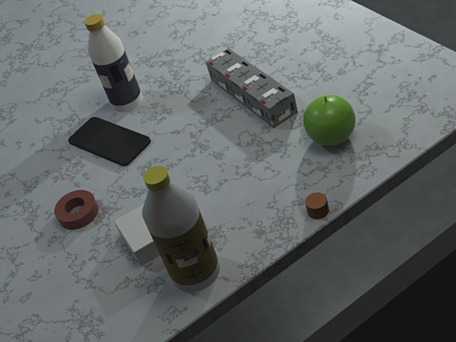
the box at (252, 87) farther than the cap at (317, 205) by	18 centimeters.
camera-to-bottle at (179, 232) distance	91 centimeters.
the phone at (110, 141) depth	124 centimeters.
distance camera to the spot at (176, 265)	96 centimeters.
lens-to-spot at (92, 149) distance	124 centimeters.
